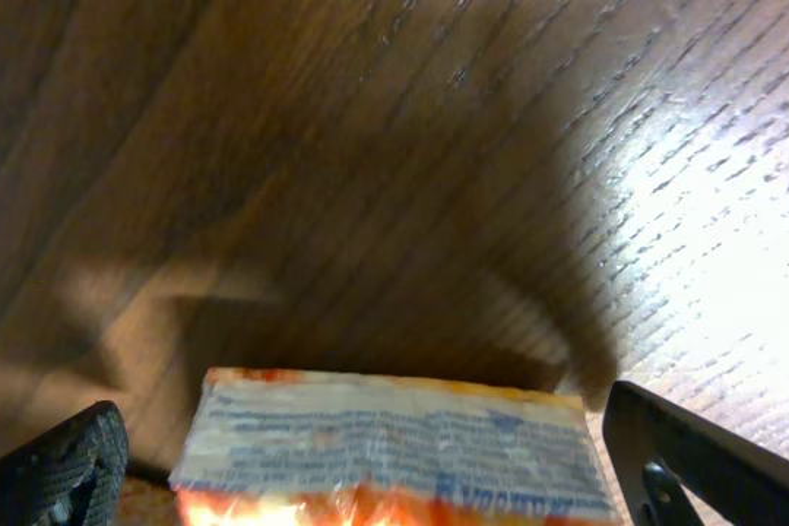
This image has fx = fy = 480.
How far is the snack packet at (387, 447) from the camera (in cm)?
8.4
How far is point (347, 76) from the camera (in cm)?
7.1
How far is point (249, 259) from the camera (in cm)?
8.8
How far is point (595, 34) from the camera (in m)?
0.066
